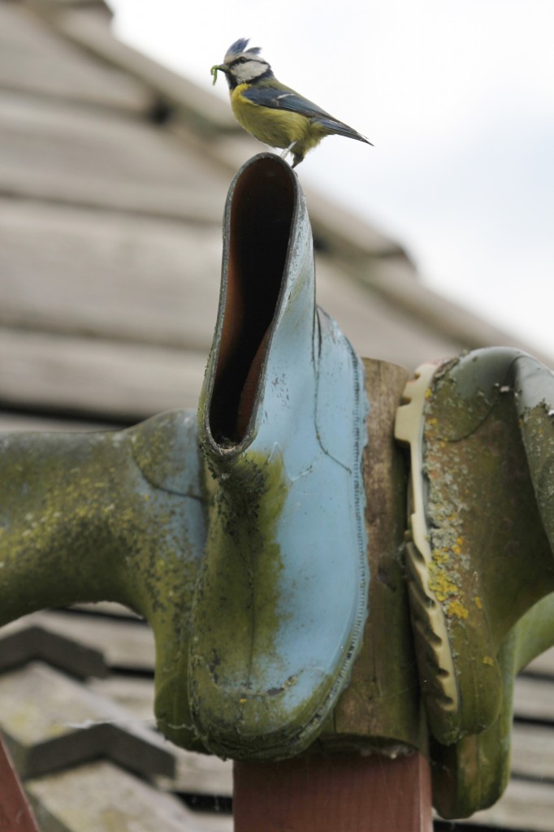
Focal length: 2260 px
Input: From where this photo was taken, how far away is the blue tit bird at [275, 106] (metres)?
Output: I'd say 1.47 m.
Input: The spot at pixel [412, 631] vs the spot at pixel [283, 110], which is nearer the lens?
Output: The spot at pixel [412, 631], I think.
Input: What depth would a depth sensor at the camera report for the light blue wellington boot at [276, 486] (metres)?
Output: About 1.17 m from the camera.
Input: I wonder if the spot at pixel [50, 712] is further away from the camera than the spot at pixel [447, 369]. (Y/N)
Output: Y
